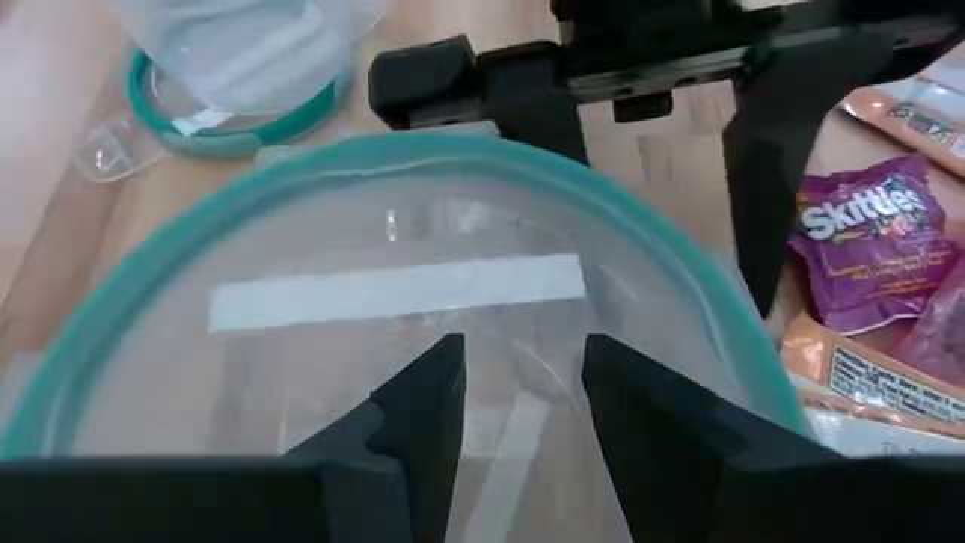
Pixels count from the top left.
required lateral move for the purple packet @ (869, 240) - right
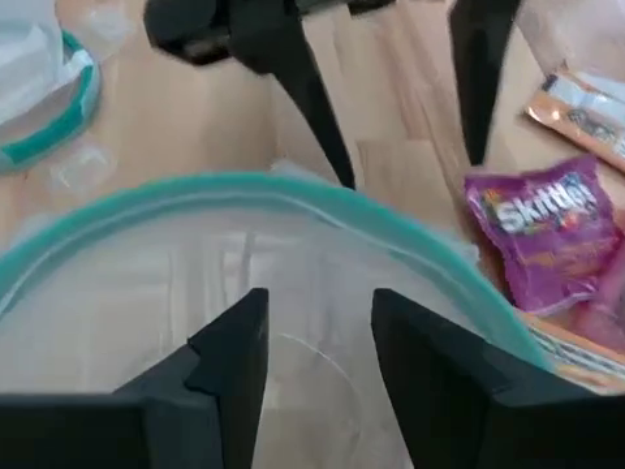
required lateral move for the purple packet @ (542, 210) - right
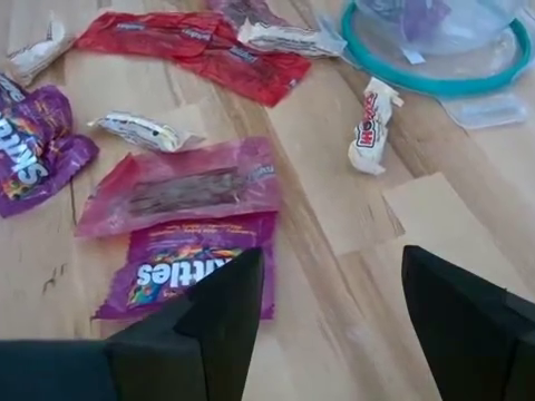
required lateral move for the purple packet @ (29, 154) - left
